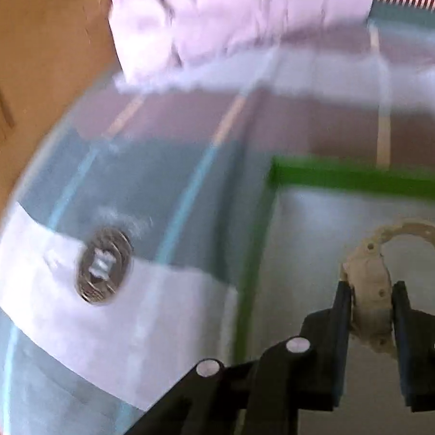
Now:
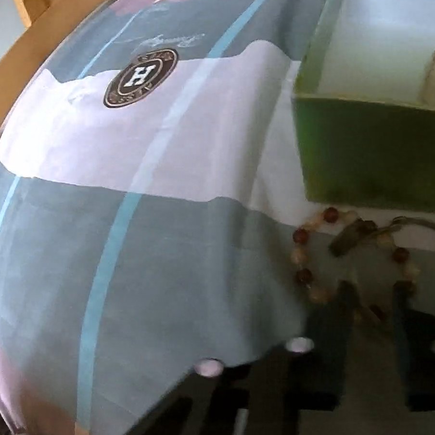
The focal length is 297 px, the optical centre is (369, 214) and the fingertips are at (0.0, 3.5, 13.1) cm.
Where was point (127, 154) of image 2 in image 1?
[110, 362]
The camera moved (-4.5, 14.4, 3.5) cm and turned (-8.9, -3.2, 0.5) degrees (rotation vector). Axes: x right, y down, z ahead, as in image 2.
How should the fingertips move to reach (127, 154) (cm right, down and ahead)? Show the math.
In image 1: (110, 362)
Lens distortion: too large to triangulate
Estimated depth ~ 14.9 cm
Right of the camera ~ -16.6 cm
Down from the camera ~ -4.1 cm
Offset = (right, down, depth) - fingertips = (-16.6, -4.1, 14.9) - (0.0, 3.5, 13.1) = (-16.6, -7.6, 1.8) cm
If I closed now, would that point be between the fingertips? no
